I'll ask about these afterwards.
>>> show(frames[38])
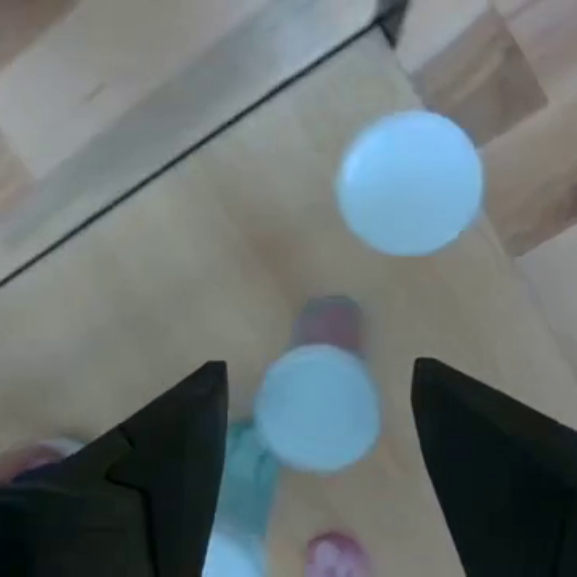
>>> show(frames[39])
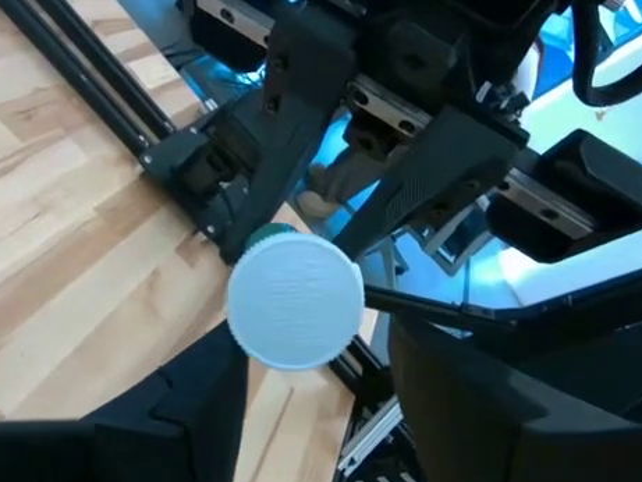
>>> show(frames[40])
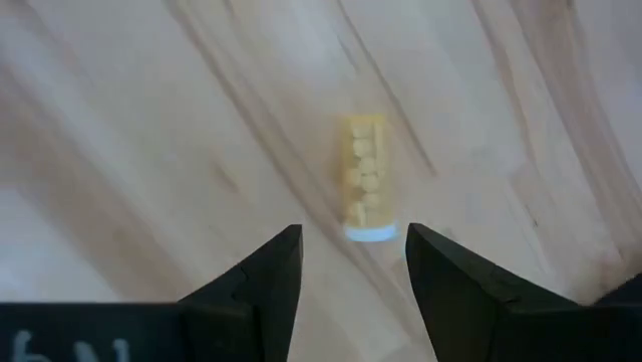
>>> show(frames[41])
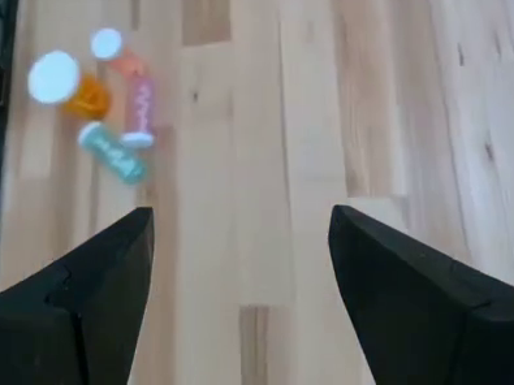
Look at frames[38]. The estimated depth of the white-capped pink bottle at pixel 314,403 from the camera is 4.3 in.
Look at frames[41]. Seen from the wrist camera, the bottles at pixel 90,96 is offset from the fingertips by 4.4 in to the left.
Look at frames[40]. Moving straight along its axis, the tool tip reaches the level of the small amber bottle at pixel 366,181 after 2.8 in.
